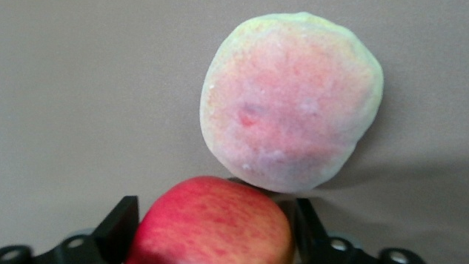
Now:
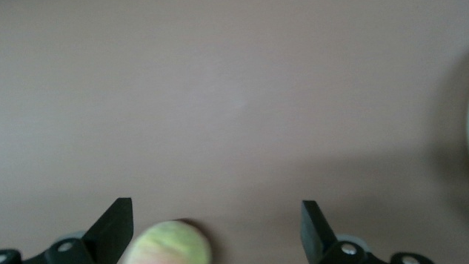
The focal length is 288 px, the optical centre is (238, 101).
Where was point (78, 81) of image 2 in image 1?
out of view
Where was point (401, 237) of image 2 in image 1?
out of view
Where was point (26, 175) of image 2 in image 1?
[47, 34]
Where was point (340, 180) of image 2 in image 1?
out of view
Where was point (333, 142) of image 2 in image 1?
out of view
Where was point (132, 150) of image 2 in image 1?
out of view
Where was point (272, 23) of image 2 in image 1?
out of view
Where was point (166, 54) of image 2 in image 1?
out of view
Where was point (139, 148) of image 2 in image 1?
out of view
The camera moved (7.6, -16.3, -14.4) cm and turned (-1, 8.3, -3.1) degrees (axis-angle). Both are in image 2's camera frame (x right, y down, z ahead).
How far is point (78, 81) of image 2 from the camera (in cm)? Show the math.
In image 1: out of view, so can't triangulate
Depth ~ 35.1 cm
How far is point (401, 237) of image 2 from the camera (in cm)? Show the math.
In image 1: out of view, so can't triangulate
Depth ~ 26.3 cm
